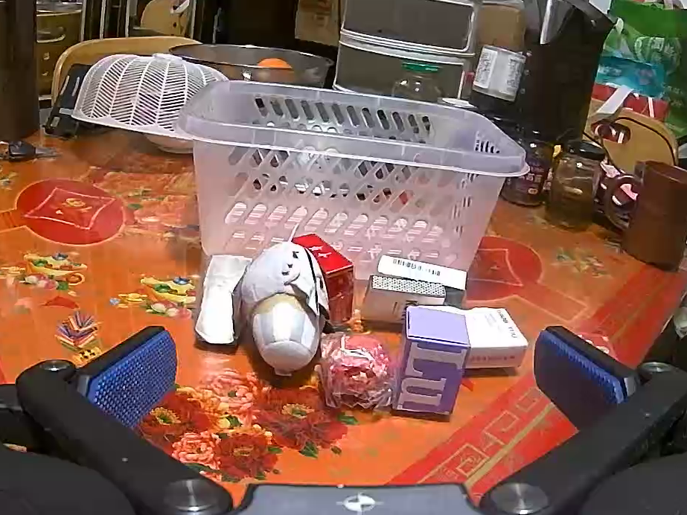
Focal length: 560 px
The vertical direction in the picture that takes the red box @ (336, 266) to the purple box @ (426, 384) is down.
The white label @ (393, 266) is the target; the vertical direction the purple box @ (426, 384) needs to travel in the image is up.
